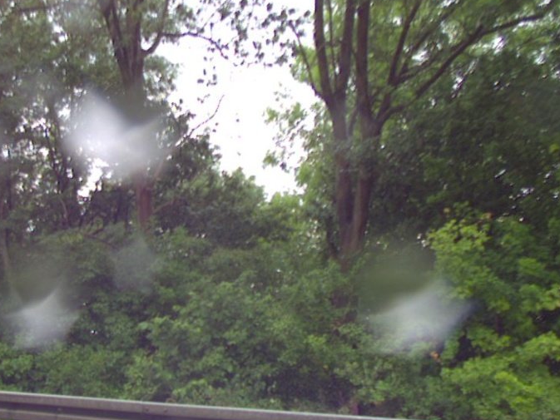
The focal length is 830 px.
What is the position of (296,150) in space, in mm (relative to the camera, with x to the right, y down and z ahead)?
(353, -1497, 23139)

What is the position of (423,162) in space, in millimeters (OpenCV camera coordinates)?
(2010, -635, 13015)

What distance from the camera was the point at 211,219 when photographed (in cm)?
1800

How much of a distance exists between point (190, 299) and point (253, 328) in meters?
1.08

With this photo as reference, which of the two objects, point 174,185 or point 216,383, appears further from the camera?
point 174,185

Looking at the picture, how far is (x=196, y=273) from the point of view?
1243cm

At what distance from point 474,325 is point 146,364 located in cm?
429

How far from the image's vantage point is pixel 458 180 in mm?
11920

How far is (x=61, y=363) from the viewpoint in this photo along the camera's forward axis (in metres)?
12.5

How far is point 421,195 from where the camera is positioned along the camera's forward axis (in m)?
12.5

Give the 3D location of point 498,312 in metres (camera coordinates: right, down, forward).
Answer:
(2.46, 1.19, 10.34)

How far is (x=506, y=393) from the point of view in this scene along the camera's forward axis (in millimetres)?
9188

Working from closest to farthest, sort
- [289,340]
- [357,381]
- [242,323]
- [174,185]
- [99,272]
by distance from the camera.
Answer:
[357,381], [289,340], [242,323], [99,272], [174,185]

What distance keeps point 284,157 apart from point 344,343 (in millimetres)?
12984

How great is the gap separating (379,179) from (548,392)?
540 cm

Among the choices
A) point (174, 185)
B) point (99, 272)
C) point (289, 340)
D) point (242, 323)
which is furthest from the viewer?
point (174, 185)

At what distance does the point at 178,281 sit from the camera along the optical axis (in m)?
12.7

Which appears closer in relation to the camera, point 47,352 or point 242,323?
point 242,323

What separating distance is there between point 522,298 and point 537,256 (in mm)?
618

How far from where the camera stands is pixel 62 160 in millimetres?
19801

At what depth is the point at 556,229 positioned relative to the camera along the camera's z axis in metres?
10.3

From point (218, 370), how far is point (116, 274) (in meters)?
3.53

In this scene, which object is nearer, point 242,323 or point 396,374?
point 396,374
